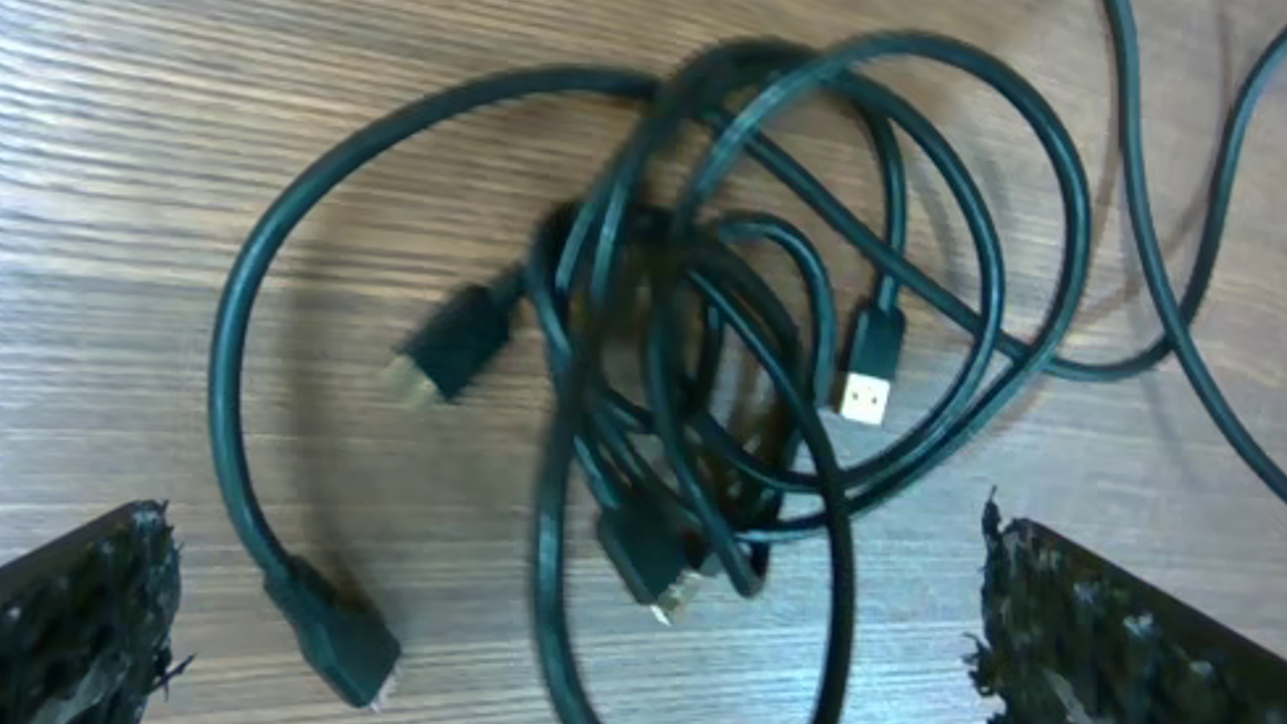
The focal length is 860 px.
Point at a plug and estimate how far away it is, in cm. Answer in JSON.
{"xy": [883, 325], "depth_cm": 22.5}
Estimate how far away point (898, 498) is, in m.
0.243
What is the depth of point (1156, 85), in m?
0.266
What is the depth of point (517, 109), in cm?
18.9
